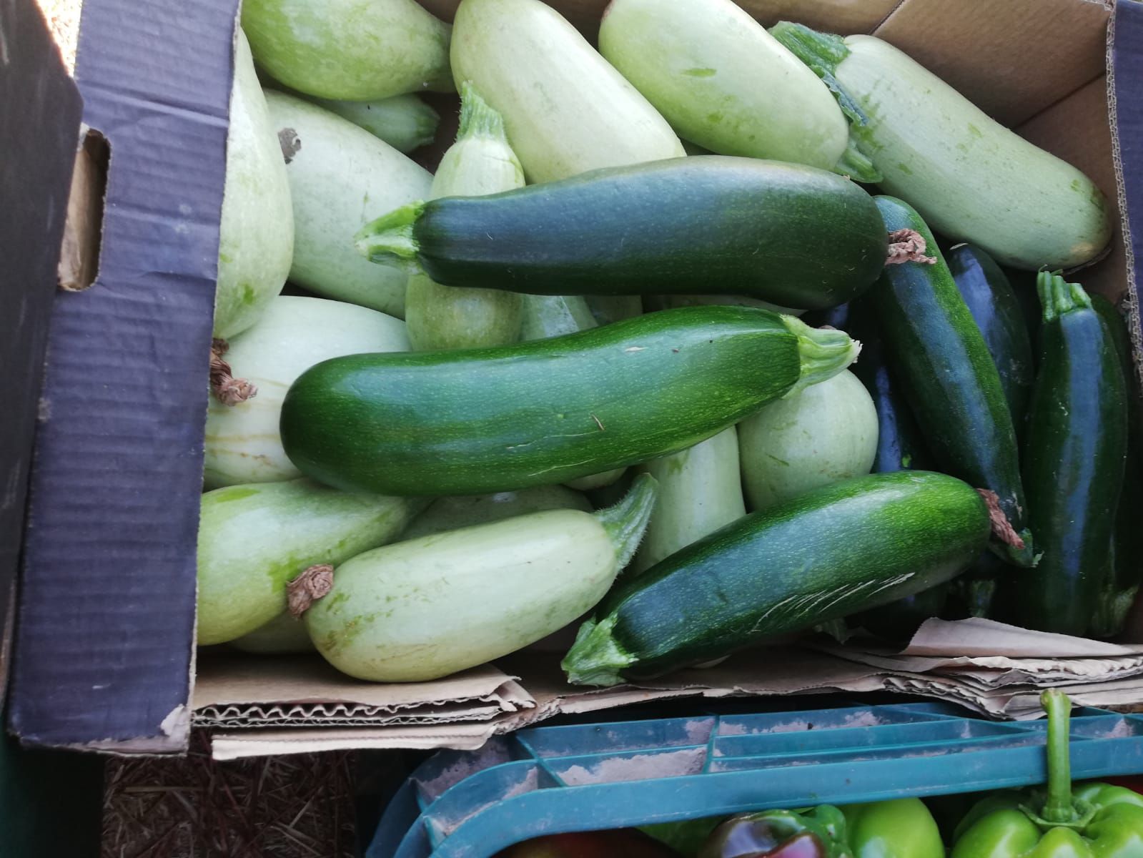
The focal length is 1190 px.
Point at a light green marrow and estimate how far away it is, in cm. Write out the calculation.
Position in the image: (473, 592)
Edges: (316, 643), (645, 526)
Size in pixels = sqrt((645 - 316)^2 + (643 - 526)^2) = 349 px
True size ≈ 13.2 cm
Depth = focal length * true size / size in pixels = 1190 * 13.2 / 349 = 45.0 cm
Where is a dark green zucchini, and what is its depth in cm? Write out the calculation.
Position in the image: (547, 403)
Edges: (286, 444), (858, 348)
Size in pixels = sqrt((858 - 286)^2 + (444 - 348)^2) = 580 px
True size ≈ 21.6 cm
Depth = focal length * true size / size in pixels = 1190 * 21.6 / 580 = 44.3 cm
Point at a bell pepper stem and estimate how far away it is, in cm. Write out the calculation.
Position in the image: (1059, 758)
Edges: (1056, 689), (1060, 821)
Size in pixels = sqrt((1060 - 1056)^2 + (821 - 689)^2) = 132 px
True size ≈ 4.8 cm
Depth = focal length * true size / size in pixels = 1190 * 4.8 / 132 = 43.3 cm
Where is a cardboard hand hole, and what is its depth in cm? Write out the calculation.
Position in the image: (85, 213)
Edges: (74, 291), (96, 131)
Size in pixels = sqrt((96 - 74)^2 + (291 - 131)^2) = 162 px
True size ≈ 5.4 cm
Depth = focal length * true size / size in pixels = 1190 * 5.4 / 162 = 39.7 cm
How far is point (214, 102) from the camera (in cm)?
41.0
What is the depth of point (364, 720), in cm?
40.6
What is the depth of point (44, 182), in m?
0.366
